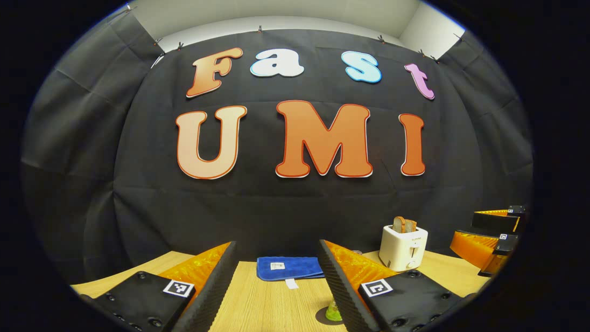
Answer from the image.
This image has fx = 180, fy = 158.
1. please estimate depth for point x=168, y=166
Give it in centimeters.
55 cm.
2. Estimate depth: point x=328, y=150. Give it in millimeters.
591 mm.
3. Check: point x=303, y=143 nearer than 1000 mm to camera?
Yes.
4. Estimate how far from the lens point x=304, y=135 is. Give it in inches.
24 in.
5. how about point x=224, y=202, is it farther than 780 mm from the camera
No.
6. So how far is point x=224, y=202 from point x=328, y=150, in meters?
0.43 m.
